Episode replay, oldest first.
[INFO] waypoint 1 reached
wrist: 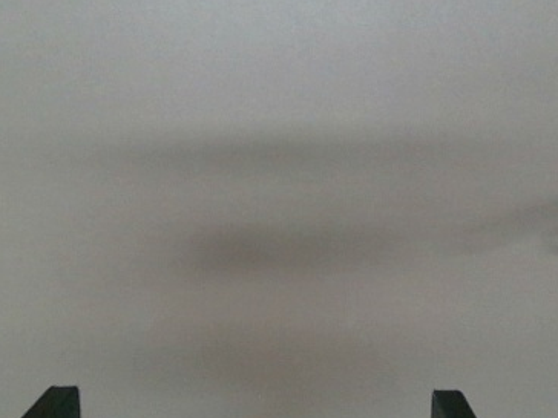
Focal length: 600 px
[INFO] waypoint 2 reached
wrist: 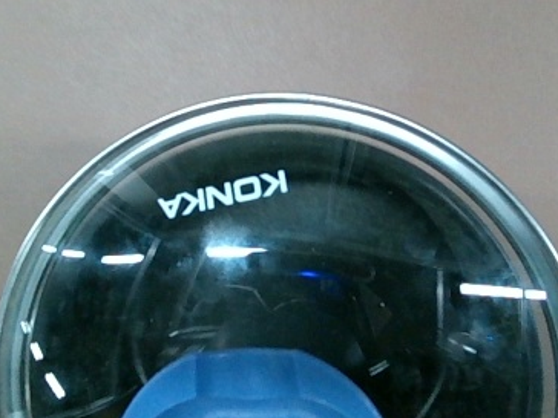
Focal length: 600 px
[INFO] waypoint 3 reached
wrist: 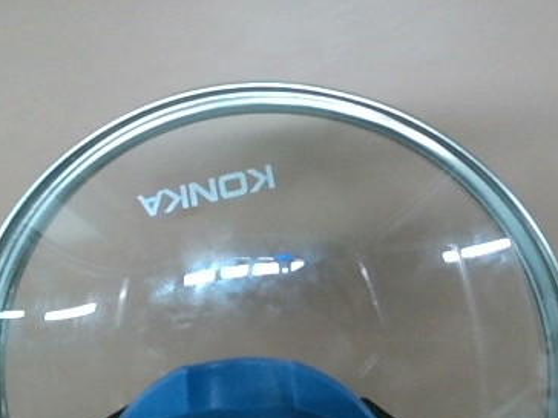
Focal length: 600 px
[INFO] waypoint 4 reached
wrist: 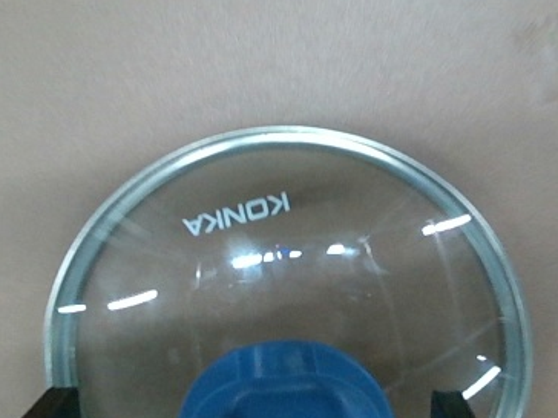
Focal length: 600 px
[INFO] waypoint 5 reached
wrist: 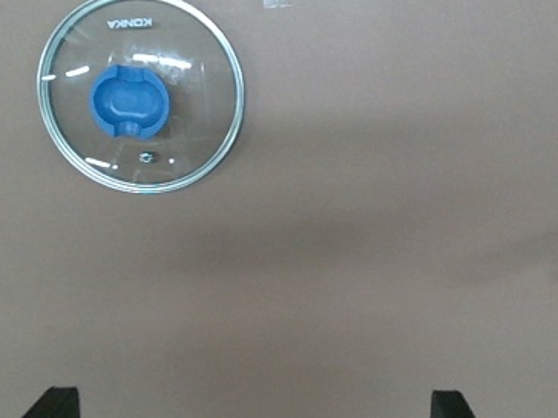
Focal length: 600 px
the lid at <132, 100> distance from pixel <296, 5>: 154 mm
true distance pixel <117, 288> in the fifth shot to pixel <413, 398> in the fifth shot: 306 mm
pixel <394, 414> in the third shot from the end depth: 260 mm
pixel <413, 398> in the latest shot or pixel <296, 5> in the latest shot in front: Pixel <296, 5> in the latest shot
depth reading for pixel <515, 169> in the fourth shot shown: 206 mm
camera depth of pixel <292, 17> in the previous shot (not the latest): 200 mm
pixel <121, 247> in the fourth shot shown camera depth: 214 mm
